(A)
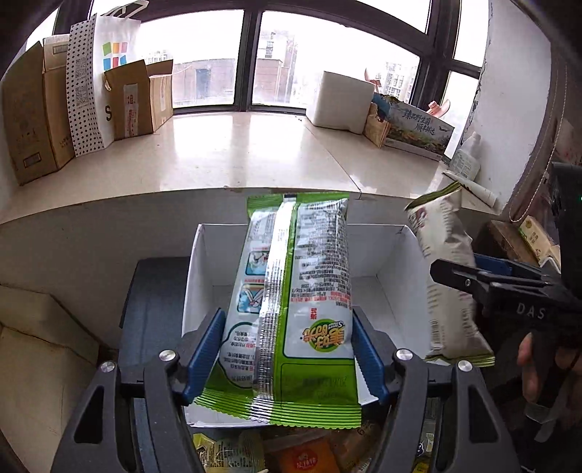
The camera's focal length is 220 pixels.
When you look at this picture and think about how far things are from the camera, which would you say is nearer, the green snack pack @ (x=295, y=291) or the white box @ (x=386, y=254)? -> The green snack pack.
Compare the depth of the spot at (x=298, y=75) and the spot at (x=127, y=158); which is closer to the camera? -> The spot at (x=127, y=158).
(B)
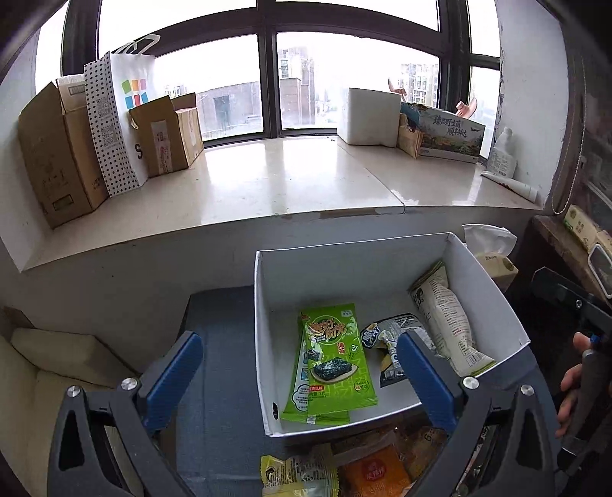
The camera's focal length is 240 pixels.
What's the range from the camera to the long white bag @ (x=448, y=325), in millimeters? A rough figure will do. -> Approx. 264 mm.
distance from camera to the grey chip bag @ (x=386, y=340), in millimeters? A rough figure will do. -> Approx. 268 mm.
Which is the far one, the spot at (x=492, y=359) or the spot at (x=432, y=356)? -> The spot at (x=492, y=359).
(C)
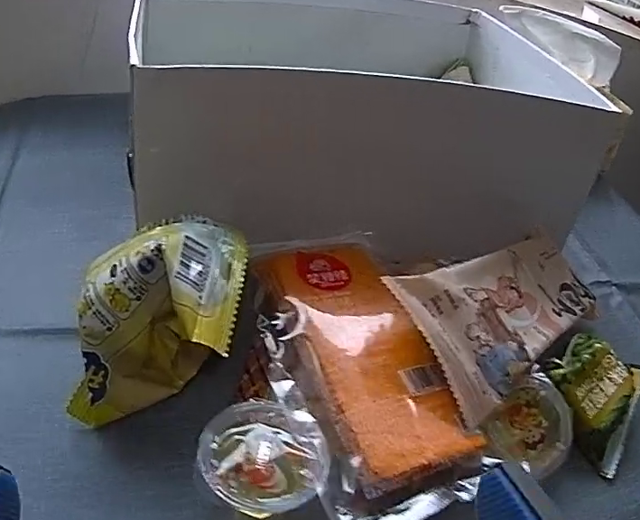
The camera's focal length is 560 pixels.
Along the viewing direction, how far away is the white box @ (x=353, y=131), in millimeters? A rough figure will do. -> Approx. 274 mm.
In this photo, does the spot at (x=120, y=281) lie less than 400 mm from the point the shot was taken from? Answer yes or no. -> Yes.
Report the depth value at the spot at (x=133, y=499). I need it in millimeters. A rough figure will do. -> Approx. 198 mm.
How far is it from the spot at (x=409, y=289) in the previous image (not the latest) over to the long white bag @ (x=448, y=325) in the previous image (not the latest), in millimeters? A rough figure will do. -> Approx. 108 mm.
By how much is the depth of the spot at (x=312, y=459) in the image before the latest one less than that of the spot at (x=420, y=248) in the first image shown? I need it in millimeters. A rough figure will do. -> 92 mm.
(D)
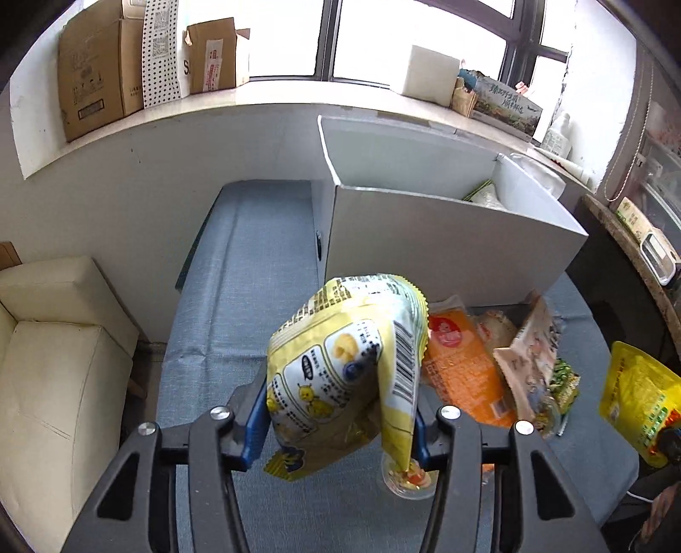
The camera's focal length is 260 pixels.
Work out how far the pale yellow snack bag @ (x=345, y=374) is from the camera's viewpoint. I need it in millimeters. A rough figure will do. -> Approx. 73 mm.
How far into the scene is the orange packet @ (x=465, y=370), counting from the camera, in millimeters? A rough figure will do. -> Approx. 164 mm.
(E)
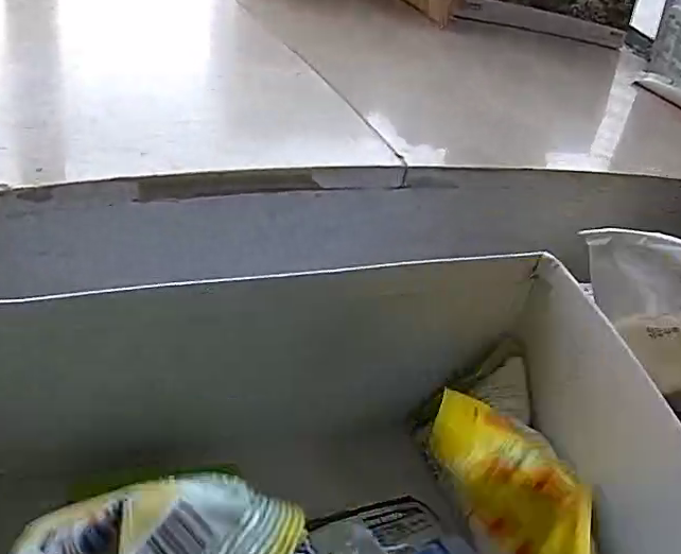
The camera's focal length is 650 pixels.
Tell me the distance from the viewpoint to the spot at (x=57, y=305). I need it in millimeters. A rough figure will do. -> Approx. 230 mm.
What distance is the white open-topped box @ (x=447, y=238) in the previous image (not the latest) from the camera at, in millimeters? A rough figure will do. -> Approx. 174 mm.
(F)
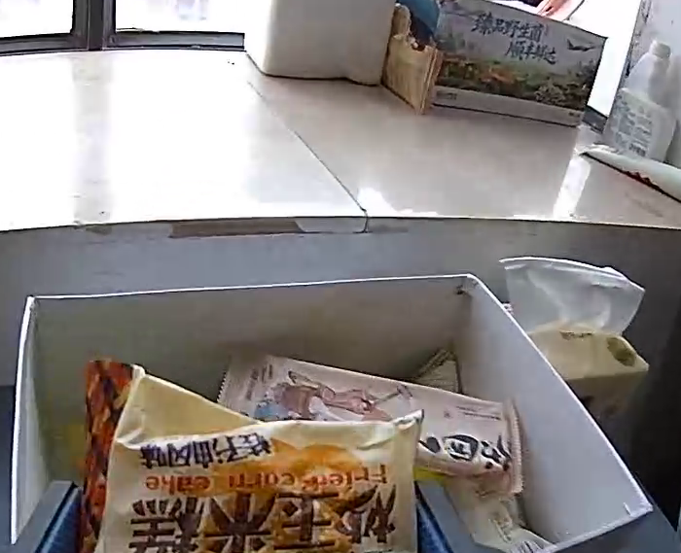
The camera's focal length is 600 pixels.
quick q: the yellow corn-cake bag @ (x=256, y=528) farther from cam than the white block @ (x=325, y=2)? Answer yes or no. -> No.
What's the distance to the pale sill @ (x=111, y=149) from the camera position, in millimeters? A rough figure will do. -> Approx. 465 mm.
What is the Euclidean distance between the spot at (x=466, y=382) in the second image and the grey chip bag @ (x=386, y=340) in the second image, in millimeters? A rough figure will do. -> Approx. 215 mm.
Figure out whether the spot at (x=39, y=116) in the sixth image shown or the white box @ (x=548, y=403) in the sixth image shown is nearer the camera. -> The white box @ (x=548, y=403) in the sixth image shown.
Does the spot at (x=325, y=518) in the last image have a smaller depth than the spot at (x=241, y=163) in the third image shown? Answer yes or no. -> Yes.
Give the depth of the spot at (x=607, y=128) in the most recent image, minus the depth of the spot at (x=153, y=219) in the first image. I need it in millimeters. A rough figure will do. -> 509 mm.
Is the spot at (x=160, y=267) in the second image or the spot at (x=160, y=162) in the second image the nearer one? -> The spot at (x=160, y=267) in the second image.
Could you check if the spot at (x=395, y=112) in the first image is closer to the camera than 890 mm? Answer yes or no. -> Yes.
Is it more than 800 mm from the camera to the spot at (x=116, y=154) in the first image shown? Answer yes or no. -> No.
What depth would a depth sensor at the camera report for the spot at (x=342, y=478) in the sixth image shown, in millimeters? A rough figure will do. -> Approx. 102 mm.
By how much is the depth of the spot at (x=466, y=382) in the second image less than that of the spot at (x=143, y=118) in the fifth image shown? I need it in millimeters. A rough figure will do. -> 273 mm.
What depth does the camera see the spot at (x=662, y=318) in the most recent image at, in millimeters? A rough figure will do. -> Approx. 679 mm.
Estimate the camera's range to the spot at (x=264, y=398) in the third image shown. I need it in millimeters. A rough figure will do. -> Approx. 234 mm.
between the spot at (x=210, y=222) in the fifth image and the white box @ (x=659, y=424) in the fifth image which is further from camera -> The spot at (x=210, y=222) in the fifth image.
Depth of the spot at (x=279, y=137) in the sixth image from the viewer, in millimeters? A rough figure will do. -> Approx. 548 mm.
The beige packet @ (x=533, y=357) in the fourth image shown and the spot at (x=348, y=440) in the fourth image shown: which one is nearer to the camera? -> The spot at (x=348, y=440) in the fourth image shown.
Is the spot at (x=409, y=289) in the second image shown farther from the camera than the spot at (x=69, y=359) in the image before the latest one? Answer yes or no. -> Yes.
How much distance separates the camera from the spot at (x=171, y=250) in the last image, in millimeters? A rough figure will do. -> Approx. 390 mm.
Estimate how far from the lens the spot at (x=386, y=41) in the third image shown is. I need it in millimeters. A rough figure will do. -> Approx. 453 mm.
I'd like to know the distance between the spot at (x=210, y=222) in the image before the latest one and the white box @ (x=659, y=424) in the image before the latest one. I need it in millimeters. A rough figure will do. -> Approx. 231 mm.
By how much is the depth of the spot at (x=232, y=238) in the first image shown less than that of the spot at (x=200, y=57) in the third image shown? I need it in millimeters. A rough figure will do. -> 160 mm.
